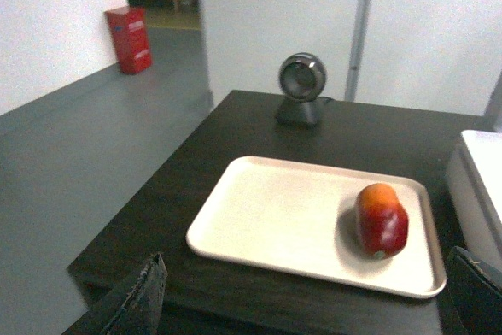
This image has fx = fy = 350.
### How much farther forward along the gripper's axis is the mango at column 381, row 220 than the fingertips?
9.4 inches

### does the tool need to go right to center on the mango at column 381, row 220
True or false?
true

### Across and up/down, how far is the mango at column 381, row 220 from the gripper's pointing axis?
right by 4.4 inches, down by 6.1 inches

